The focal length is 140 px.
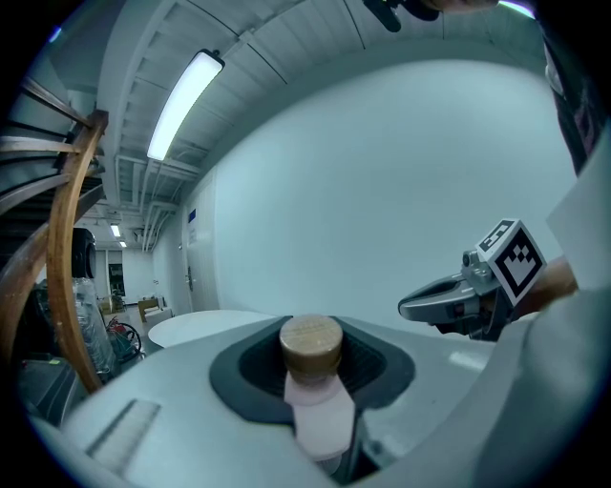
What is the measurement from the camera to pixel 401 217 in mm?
499

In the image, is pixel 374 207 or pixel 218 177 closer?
pixel 374 207

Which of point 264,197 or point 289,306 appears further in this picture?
point 264,197

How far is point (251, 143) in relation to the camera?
0.930 metres

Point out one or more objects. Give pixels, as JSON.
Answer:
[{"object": "small bottle", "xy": [320, 415]}, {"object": "wooden cap", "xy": [310, 344]}]

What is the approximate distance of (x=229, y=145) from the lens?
1.099 m

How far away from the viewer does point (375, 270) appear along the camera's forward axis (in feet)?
1.800

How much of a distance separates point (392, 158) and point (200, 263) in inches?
69.46

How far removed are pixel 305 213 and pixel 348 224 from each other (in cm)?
22.4

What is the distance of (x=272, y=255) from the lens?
2.653 feet

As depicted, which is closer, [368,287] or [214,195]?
[368,287]

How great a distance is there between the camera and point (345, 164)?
0.601 metres

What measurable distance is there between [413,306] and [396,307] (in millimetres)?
441

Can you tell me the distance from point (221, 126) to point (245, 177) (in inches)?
35.11

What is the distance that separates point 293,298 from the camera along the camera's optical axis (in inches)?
29.00

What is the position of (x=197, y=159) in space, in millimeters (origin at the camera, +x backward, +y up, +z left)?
(-1422, 1134, 1439)

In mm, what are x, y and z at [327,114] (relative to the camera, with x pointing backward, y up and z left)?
(-630, 736, -108)

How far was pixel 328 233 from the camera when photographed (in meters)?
0.648
